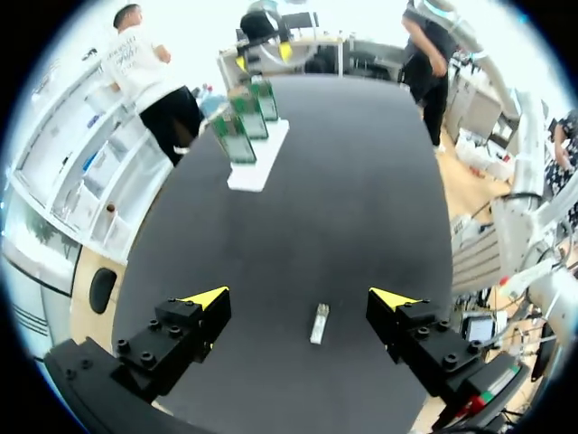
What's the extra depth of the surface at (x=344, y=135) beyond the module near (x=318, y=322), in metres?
0.186m
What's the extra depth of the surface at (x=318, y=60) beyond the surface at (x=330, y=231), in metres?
1.418m
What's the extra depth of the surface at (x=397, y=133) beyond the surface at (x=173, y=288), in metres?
0.124m
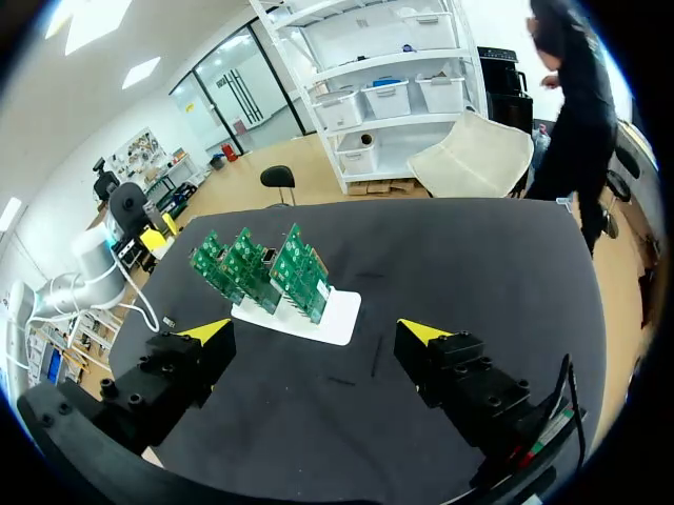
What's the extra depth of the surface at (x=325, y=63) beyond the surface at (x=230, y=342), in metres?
1.344m
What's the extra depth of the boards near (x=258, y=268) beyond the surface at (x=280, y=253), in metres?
0.075m
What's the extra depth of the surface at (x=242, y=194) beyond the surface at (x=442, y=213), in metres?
2.303m
